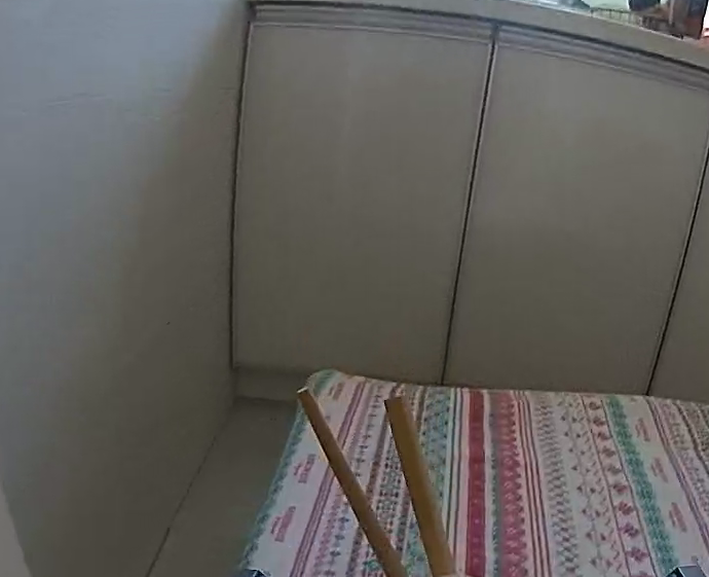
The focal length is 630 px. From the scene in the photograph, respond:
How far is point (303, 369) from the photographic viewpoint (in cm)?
118.1

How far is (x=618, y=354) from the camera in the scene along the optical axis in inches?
43.33

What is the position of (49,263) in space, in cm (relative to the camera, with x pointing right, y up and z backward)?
(-27.6, 3.3, -52.7)

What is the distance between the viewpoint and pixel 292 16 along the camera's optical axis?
0.986 meters

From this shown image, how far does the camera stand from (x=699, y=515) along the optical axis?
0.452 m

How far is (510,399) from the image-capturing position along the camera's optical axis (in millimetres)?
627

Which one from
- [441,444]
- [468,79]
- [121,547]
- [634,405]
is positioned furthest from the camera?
[468,79]

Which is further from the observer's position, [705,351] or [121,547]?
[705,351]

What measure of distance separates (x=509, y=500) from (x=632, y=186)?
0.730m

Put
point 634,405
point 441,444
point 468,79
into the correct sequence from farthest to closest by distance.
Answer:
point 468,79 > point 634,405 > point 441,444

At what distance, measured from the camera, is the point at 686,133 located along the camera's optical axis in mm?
965

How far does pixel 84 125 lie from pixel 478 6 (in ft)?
2.149

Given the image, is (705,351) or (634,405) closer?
(634,405)

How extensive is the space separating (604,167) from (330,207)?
0.467 m

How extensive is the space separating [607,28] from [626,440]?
0.703 meters

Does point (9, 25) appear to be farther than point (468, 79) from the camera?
No

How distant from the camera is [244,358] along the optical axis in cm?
118.8

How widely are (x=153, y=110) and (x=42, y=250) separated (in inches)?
10.45

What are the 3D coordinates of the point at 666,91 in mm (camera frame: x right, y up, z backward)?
(505, 358, -950)

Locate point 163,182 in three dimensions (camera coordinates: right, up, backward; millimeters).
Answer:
(-243, 140, -777)

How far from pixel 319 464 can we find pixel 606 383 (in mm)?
800

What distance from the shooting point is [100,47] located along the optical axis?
552 mm

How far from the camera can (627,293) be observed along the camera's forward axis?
1.062 metres
